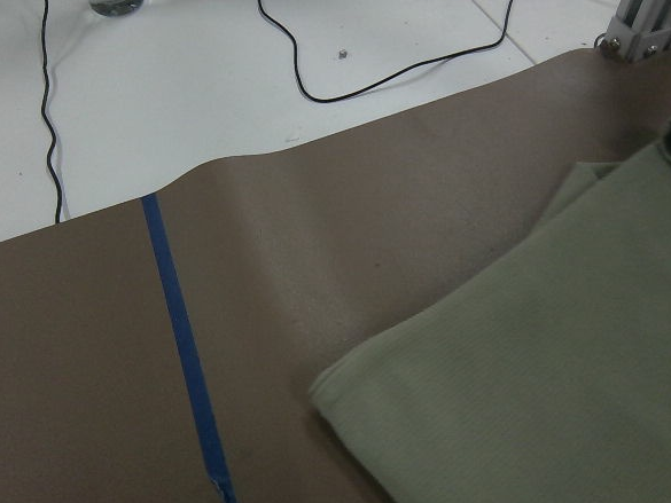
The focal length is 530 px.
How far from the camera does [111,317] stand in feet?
1.041

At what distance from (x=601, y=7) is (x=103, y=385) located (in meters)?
0.664

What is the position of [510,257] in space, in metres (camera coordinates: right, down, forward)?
(0.106, 0.003, 0.320)

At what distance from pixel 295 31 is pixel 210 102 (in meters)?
0.149

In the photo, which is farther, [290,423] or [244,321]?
[244,321]

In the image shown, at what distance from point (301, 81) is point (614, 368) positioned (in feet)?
1.449

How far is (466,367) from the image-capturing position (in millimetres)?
284

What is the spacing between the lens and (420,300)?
1.012ft

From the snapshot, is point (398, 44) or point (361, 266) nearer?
point (361, 266)

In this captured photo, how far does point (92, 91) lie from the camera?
60.8cm

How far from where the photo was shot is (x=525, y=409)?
10.56 inches

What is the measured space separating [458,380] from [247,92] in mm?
424

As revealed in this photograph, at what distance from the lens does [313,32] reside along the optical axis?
641 mm

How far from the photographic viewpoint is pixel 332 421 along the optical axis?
0.897 feet

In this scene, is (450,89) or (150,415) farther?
(450,89)

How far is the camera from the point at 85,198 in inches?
20.32

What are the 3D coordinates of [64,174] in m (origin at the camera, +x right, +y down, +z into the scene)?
(-0.269, -0.076, 0.536)

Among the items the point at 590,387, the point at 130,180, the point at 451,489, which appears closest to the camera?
the point at 451,489

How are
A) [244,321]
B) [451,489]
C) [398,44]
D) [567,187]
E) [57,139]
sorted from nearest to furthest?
1. [451,489]
2. [244,321]
3. [567,187]
4. [57,139]
5. [398,44]

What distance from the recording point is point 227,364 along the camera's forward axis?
29.5 cm

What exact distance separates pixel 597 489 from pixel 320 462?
13.1 centimetres

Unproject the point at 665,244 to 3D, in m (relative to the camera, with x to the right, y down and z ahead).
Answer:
(0.199, -0.004, 0.317)

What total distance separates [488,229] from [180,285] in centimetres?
19.3
